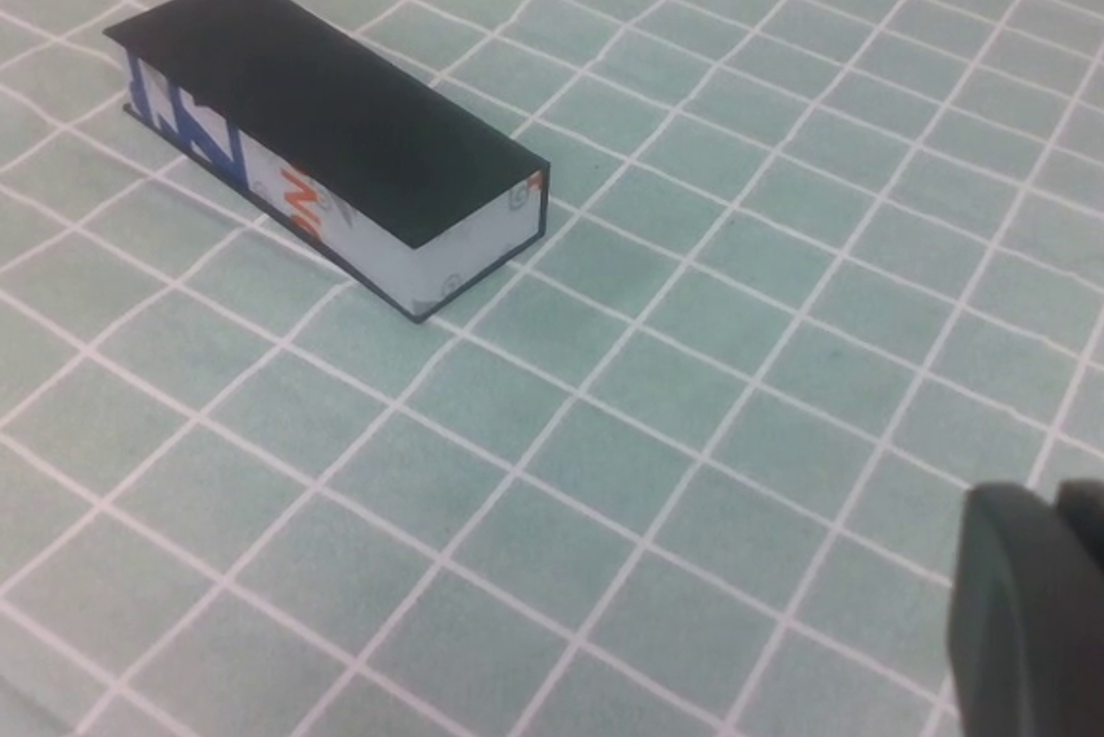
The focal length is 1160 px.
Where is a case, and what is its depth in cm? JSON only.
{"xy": [331, 156], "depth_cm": 41.8}
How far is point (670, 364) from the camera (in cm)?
41.8
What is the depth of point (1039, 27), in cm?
58.9
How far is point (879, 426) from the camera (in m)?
0.408
